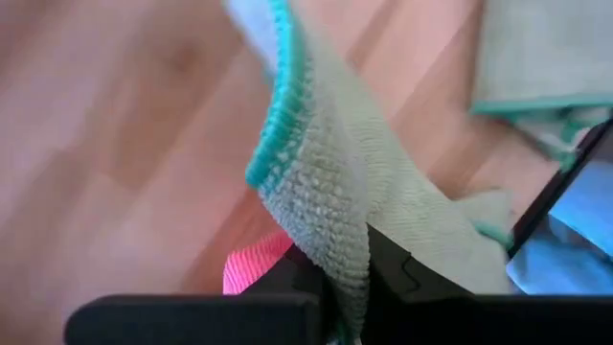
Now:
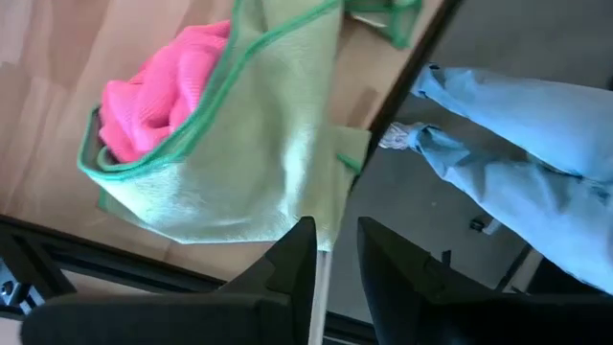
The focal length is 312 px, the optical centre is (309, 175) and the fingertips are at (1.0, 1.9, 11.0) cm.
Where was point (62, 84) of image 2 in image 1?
[129, 185]
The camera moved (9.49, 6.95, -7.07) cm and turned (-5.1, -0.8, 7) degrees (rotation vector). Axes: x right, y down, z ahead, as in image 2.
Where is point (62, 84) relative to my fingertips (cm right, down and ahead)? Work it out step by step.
Match in image 1: (129, 185)
Lens distortion: small
Without the rotation = (129, 185) rotated by (5.1, 0.8, -7) degrees = (136, 179)
Shift in y = 179 − 84 = 95 px
Pixels from centre = 179 − 175 = 4 px
Depth = (focal length × move down − pixels from centre × move ahead) / shift = (312 × 6.95 − 4 × (-7.07)) / 95 = (2168.4 − (-28.28)) / 95 = 2196.68 / 95 = 23.1 cm
Right of the camera ≈ -18.5 cm
Down from the camera ≈ -6.9 cm
Offset = (right, down, depth) − fingertips = (-18.5, -6.9, 23.1) − (1.0, 1.9, 11.0) = (-19.5, -8.8, 12.1) cm
Between the fingers? no
